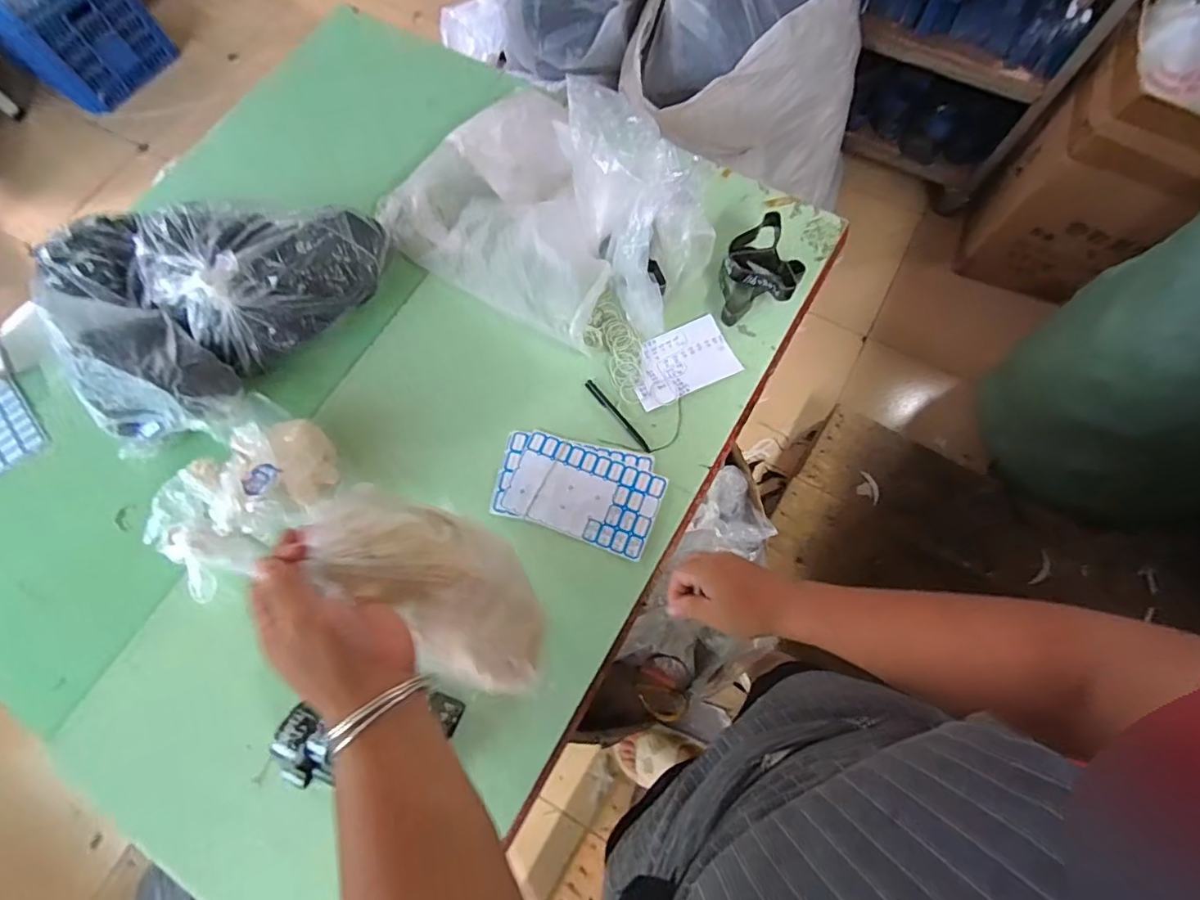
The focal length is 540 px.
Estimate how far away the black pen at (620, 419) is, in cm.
76.6
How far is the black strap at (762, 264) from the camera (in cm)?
80.4
